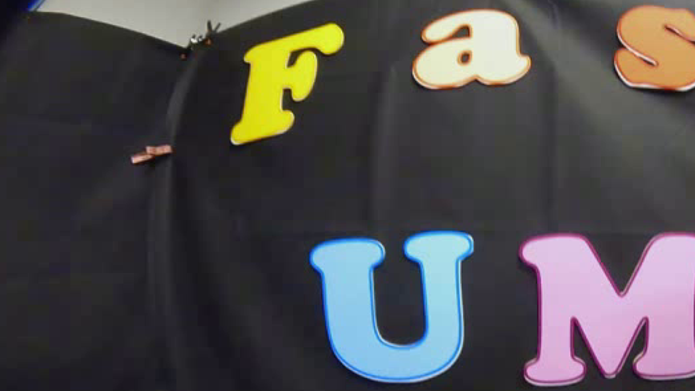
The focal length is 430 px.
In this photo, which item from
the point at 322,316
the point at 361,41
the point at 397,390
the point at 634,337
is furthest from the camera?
the point at 361,41

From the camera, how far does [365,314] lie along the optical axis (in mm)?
844

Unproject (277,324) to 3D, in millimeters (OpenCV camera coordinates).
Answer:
(-168, 305, 932)

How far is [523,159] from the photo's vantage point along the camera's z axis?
0.77 metres

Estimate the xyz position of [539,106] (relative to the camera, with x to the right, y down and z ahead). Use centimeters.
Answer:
(34.7, -21.3, 78.1)

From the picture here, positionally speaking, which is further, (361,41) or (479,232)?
(361,41)

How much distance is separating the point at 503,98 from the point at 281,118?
1.618 ft

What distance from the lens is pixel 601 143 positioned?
716 millimetres

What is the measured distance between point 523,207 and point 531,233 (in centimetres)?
5.9

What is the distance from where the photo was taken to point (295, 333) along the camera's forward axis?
90.9 centimetres

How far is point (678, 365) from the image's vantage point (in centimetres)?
54.5

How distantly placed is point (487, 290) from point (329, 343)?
35.9 centimetres

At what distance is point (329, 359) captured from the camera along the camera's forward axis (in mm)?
865

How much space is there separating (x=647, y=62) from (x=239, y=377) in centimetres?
120.8

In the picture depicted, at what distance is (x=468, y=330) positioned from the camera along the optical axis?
2.444ft

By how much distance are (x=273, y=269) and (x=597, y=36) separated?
2.900 ft

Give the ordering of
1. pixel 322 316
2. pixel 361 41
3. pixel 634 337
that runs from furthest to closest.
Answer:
pixel 361 41 > pixel 322 316 > pixel 634 337

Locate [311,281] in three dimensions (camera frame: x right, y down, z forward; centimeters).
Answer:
(-8.0, 19.9, 90.9)

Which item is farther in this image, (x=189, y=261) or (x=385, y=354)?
(x=189, y=261)

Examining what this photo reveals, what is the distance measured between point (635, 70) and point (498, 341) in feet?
2.26

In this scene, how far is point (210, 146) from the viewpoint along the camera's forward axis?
108.8 cm

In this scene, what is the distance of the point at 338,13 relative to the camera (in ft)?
3.38

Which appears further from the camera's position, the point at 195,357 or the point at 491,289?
the point at 195,357
